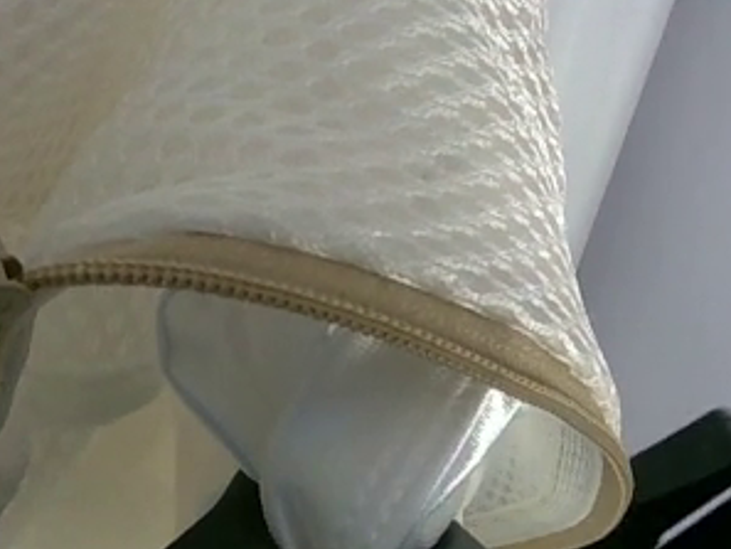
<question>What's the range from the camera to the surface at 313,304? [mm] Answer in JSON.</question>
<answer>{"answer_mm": 93}</answer>
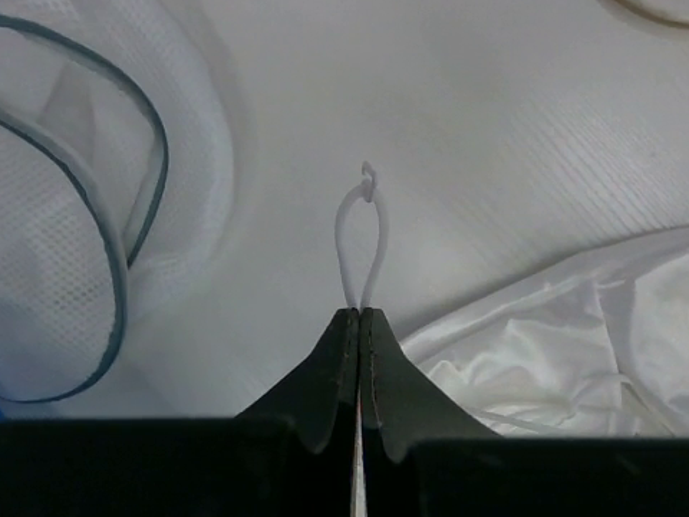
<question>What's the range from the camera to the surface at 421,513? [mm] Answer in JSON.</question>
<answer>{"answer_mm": 34}</answer>
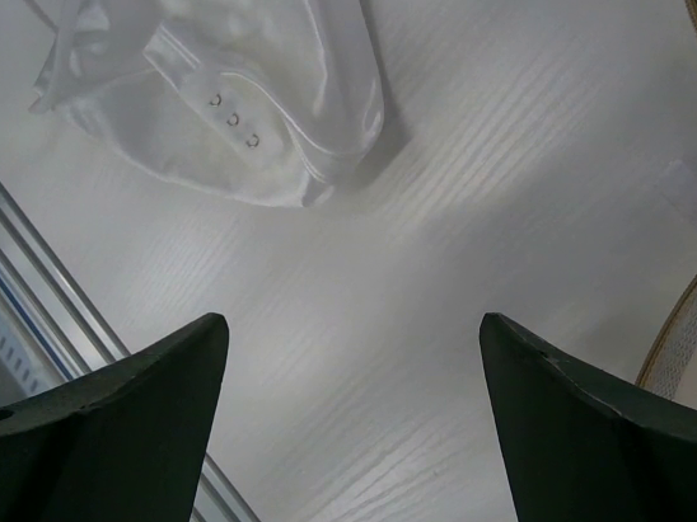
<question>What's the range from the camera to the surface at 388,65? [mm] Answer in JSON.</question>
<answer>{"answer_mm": 197}</answer>
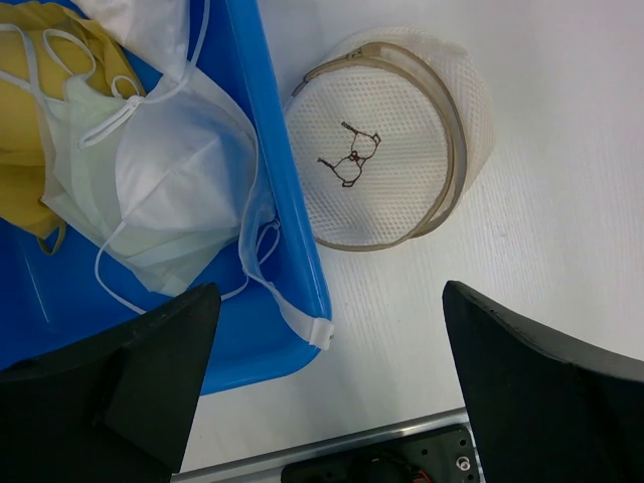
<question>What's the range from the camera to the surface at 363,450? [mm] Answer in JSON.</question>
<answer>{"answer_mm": 404}</answer>
